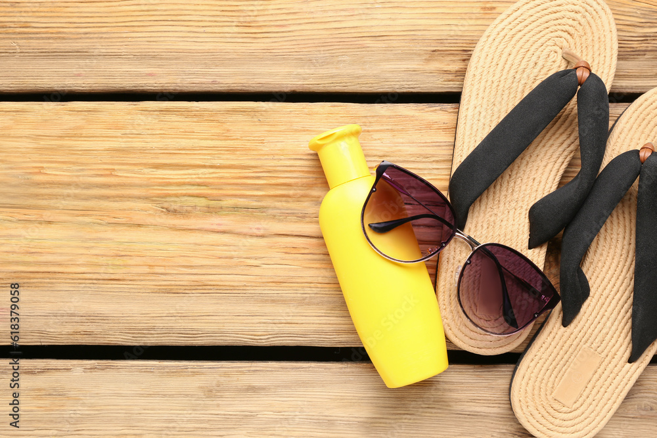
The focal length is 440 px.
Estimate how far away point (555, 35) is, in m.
0.306
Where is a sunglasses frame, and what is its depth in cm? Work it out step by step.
Pixel: (459, 236)
Edge pixels: (372, 184), (544, 312)
Size in pixels = √((544 − 372)² + (312 − 184)²) = 214 px
Real size ≈ 14.3 cm
Depth = focal length × real size ÷ size in pixels = 440 × 14.3 ÷ 214 = 29.4 cm
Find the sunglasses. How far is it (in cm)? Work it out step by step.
Pixel: (431, 228)
Edge pixels: (370, 190), (538, 316)
Size in pixels = √((538 − 370)² + (316 − 190)²) = 210 px
Real size ≈ 13.9 cm
Depth = focal length × real size ÷ size in pixels = 440 × 13.9 ÷ 210 = 29.1 cm
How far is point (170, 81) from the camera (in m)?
0.322
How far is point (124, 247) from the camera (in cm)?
32.2
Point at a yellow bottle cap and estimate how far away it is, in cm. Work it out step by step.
Pixel: (341, 154)
Edge pixels: (332, 129), (349, 180)
Size in pixels = √((349 − 332)² + (180 − 129)²) = 54 px
Real size ≈ 3.4 cm
Depth = focal length × real size ÷ size in pixels = 440 × 3.4 ÷ 54 = 27.7 cm
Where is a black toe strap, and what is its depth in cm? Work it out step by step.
Pixel: (524, 136)
Edge pixels: (460, 228), (603, 83)
Size in pixels = √((603 − 460)² + (228 − 83)²) = 204 px
Real size ≈ 13.5 cm
Depth = focal length × real size ÷ size in pixels = 440 × 13.5 ÷ 204 = 29.1 cm
